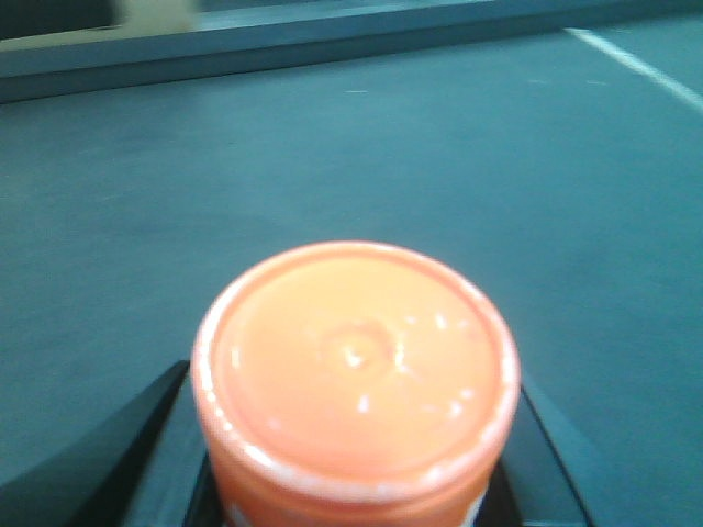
camera to point <268, 466> distance pls
[A] 0.014m
[B] 0.042m
[C] 0.025m
[D] 0.072m
[D] 0.072m
How far is point <581, 192> from me, looking through this camera?
[A] 1.029m
[B] 1.583m
[C] 2.434m
[D] 0.669m
[D] 0.669m
i need the depth for point <685, 143>
[A] 1.344m
[B] 4.321m
[C] 2.410m
[D] 0.749m
[D] 0.749m
Using depth, how far is point <280, 94> from point <581, 192>?
[A] 0.897m
[B] 1.268m
[C] 0.449m
[D] 0.635m
[C] 0.449m
Give the depth of point <280, 94> relative to the camera.
[A] 1.650m
[B] 0.832m
[C] 3.271m
[D] 6.486m
[B] 0.832m
Estimate the camera's range to point <602, 179>.
[A] 0.689m
[B] 0.372m
[A] 0.689m
Checking: how far is point <549, 370> from point <685, 143>?
[A] 0.976m
[B] 0.466m
[B] 0.466m
How far is point <137, 326> from where the picture was taken?
[A] 1.011m
[B] 2.027m
[C] 0.505m
[C] 0.505m
